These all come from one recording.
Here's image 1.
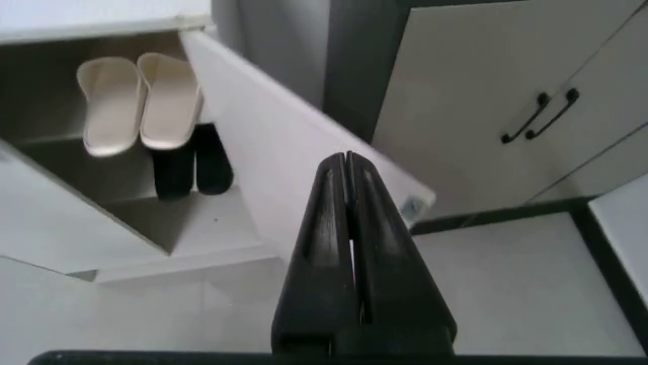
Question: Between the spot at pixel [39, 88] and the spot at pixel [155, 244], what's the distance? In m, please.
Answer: 0.435 m.

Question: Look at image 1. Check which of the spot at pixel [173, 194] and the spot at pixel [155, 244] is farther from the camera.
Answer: The spot at pixel [155, 244].

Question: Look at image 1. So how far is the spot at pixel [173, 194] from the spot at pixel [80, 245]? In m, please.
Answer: 0.262 m.

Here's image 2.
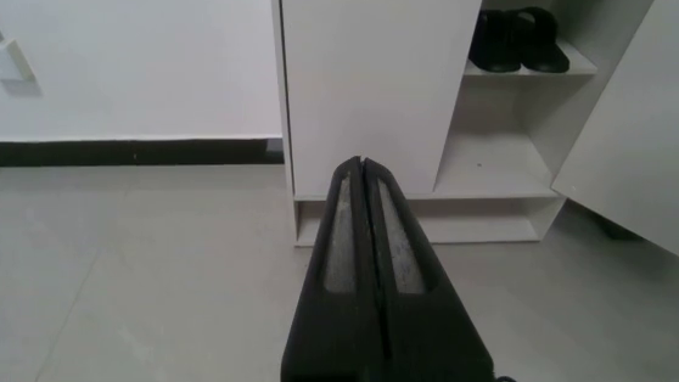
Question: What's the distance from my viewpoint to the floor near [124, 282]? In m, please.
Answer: 0.694 m.

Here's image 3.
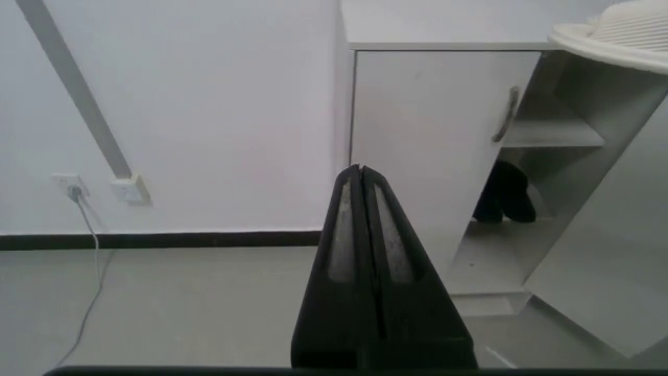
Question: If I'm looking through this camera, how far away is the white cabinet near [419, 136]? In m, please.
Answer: 0.490 m.

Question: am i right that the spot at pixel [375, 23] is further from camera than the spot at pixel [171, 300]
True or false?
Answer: False.

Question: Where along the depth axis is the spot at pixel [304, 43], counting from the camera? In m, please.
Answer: 0.659 m.

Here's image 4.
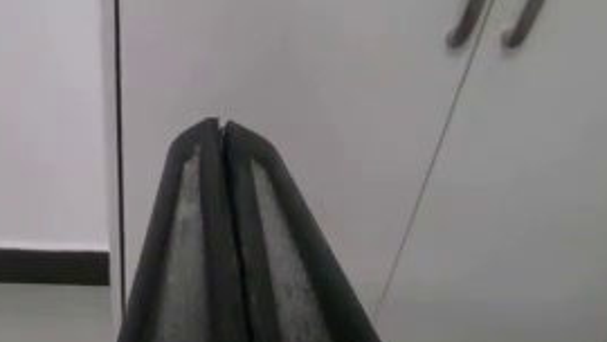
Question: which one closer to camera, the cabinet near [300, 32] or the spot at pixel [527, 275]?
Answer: The cabinet near [300, 32].

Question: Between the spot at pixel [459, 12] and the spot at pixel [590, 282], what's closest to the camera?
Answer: The spot at pixel [459, 12].

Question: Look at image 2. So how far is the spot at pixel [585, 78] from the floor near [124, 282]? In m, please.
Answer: 0.832 m.

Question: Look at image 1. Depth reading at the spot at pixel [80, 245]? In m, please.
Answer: 0.727 m.

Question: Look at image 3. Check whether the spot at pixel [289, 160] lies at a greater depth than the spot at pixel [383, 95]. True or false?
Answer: True.

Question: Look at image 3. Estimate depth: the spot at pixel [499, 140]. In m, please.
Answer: 0.502 m.

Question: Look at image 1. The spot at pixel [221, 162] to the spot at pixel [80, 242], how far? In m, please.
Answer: 0.348 m.

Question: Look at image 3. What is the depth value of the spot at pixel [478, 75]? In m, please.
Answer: 0.433 m.

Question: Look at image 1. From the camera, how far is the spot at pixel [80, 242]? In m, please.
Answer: 0.710 m.

